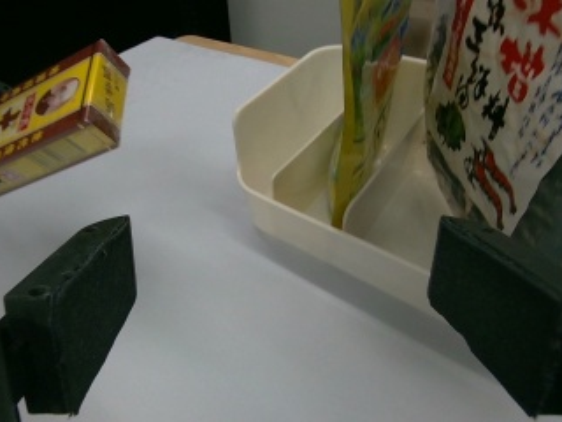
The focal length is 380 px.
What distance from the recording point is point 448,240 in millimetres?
93

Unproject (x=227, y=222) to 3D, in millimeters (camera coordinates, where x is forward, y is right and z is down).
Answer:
(305, -44, 9)

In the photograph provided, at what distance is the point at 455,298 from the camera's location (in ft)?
0.30

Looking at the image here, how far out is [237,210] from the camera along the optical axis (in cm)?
31.5

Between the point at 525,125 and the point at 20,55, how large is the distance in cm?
155.3

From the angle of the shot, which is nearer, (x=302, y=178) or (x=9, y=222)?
(x=302, y=178)

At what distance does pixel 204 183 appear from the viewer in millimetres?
338

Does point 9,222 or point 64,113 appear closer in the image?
point 64,113

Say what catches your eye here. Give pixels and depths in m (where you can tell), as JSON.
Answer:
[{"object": "yellow spouted pouch", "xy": [366, 90], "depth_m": 0.197}, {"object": "clear bag", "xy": [513, 97]}, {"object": "white divided tray", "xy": [266, 201], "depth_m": 0.250}]

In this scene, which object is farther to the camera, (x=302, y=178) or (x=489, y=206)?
(x=302, y=178)

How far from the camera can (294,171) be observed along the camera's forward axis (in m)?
0.26

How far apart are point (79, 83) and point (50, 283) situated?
0.538 ft

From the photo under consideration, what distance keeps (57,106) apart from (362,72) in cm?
15.6

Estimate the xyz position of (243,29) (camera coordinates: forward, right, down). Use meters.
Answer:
(1.682, -0.170, -0.809)

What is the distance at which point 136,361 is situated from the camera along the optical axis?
0.743 feet

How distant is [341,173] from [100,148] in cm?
12.9

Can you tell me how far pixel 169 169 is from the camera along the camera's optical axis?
0.36 m

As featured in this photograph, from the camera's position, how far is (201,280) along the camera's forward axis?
0.875ft
